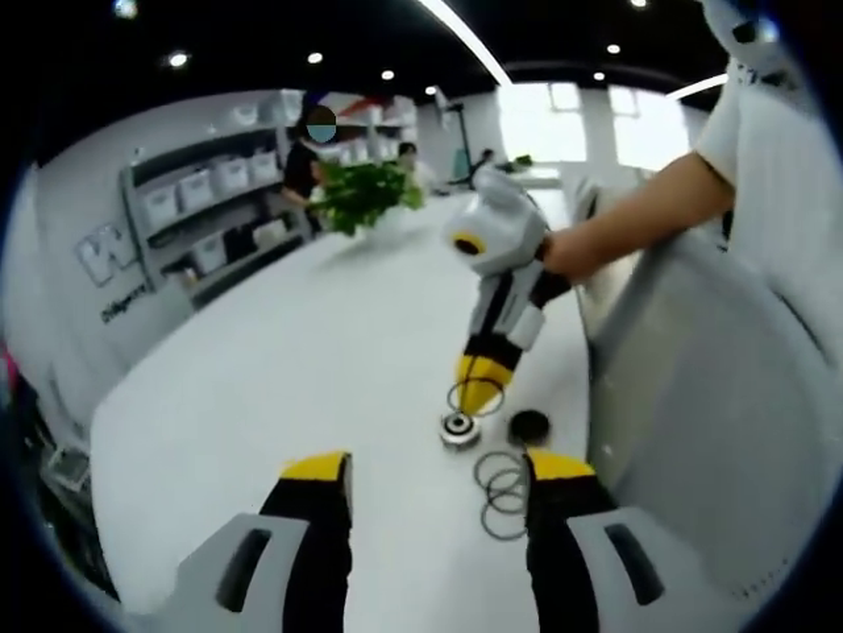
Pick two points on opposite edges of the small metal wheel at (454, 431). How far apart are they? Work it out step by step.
Real span: about 3.8 cm
Endpoints: (440, 431), (480, 431)
Span in pixels = 480 - 440 = 40 px
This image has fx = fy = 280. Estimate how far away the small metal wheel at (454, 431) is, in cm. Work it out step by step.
Distance from the camera = focal length * real span / span in pixels = 280 * 3.8 / 40 = 26.6 cm
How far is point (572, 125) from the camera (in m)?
3.341
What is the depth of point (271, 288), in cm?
81.9
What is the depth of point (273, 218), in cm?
237.4
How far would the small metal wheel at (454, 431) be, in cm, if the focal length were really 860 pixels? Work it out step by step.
Distance from the camera = focal length * real span / span in pixels = 860 * 3.8 / 40 = 81.7 cm
